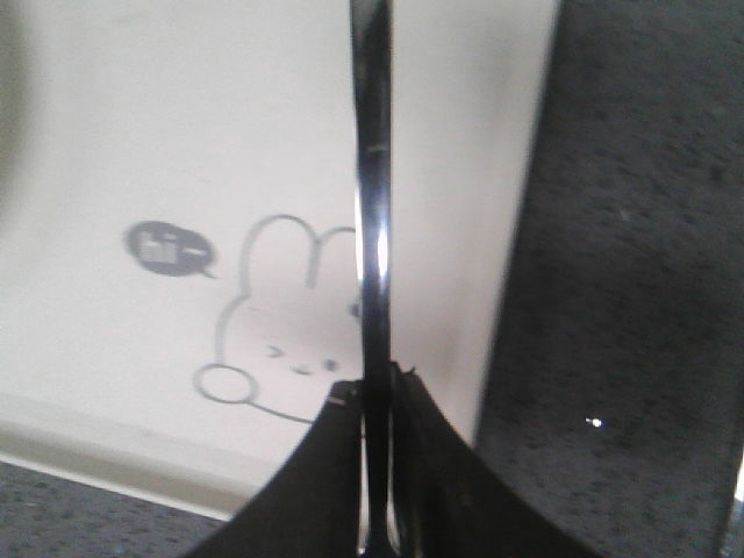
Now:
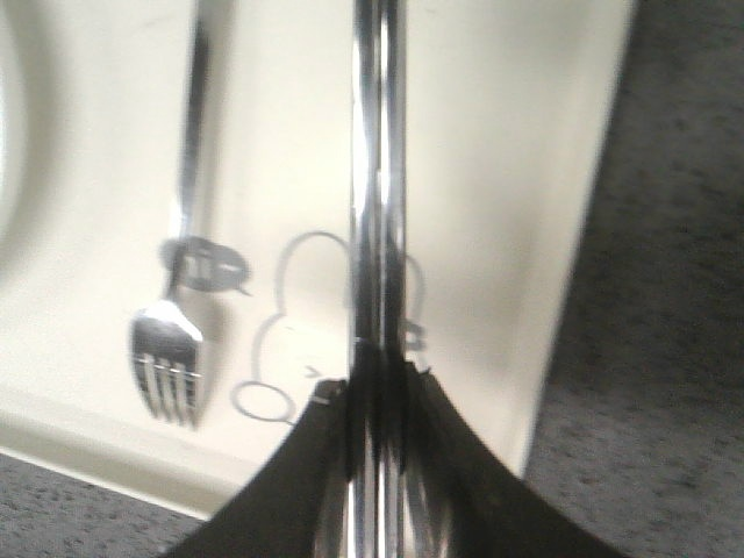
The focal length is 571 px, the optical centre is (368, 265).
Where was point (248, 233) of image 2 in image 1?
[213, 217]
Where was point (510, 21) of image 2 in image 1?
[453, 26]
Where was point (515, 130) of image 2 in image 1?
[460, 121]
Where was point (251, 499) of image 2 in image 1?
on the gripper
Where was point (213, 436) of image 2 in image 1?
[174, 421]
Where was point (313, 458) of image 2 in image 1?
on the gripper
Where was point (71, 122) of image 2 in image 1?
[40, 113]
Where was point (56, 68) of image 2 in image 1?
[28, 62]
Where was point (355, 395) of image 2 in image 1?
on the gripper
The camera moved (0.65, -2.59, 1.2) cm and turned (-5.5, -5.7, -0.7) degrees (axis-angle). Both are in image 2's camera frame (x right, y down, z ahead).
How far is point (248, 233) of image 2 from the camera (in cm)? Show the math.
In image 1: (213, 217)
Lens distortion: small
Without the rotation = (213, 217) rotated by (5.5, 5.7, 0.7) degrees = (272, 161)
Disparity in y = 161 − 233 = -72 px
Pixels from centre = 161 − 265 = -104 px
Depth = (focal length × move down − pixels from centre × move ahead) ÷ disparity = (571 × (-2.59) − (-104) × 1.2) ÷ (-72) = (-1478.89 − (-124.8)) ÷ (-72) = -1354.09 ÷ (-72) = 18.8 cm
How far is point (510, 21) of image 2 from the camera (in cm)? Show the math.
In image 1: (453, 26)
Lens distortion: small
Without the rotation = (453, 26) rotated by (5.5, 5.7, 0.7) degrees = (521, -46)
Disparity in y = -46 − 21 = -67 px
Pixels from centre = -46 − 265 = -311 px
Depth = (focal length × move down − pixels from centre × move ahead) ÷ disparity = (571 × (-2.59) − (-311) × 1.2) ÷ (-67) = (-1478.89 − (-373.2)) ÷ (-67) = -1105.69 ÷ (-67) = 16.5 cm
